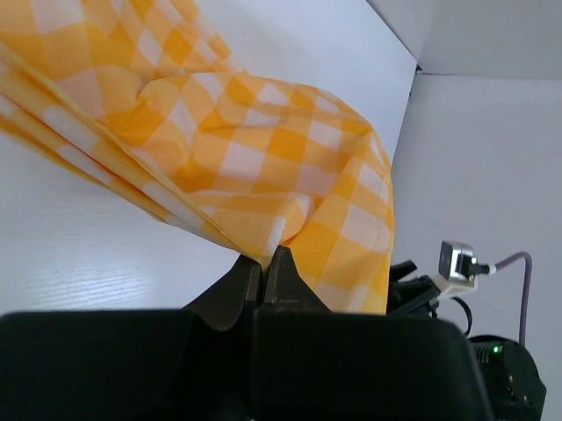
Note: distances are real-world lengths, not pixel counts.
Question: How far apart, point to point, are the spot at (117, 80) and the spot at (110, 53)? Tell me briefly.
Answer: Just about 2.2 cm.

Question: Depth check: is the spot at (110, 53) in front of the spot at (252, 251) from the camera's point of view? Return a boolean.
Answer: false

Question: Which is closest to the camera between the spot at (396, 74) and the spot at (33, 244)? Tell me briefly.
Answer: Closer: the spot at (33, 244)

Question: How far into the scene is the spot at (26, 238), counting from the camera? Answer in a sentence.
Answer: The spot at (26, 238) sits about 28.0 cm away.

